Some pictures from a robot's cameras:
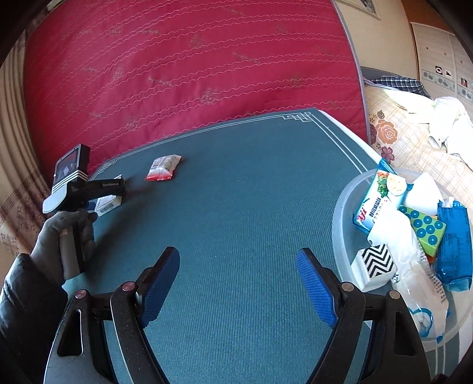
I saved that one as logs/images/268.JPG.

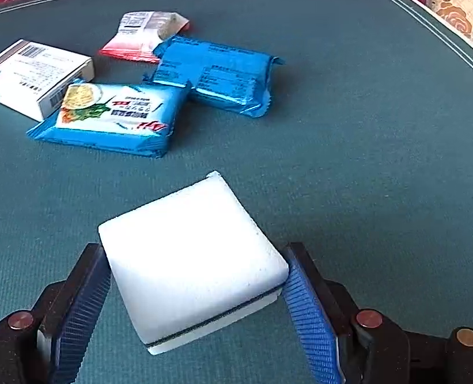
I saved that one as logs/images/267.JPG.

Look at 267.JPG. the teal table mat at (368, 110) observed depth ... 0.261 m
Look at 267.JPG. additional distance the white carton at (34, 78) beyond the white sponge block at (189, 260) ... 0.124 m
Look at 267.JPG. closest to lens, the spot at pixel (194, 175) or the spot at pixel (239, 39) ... the spot at pixel (194, 175)
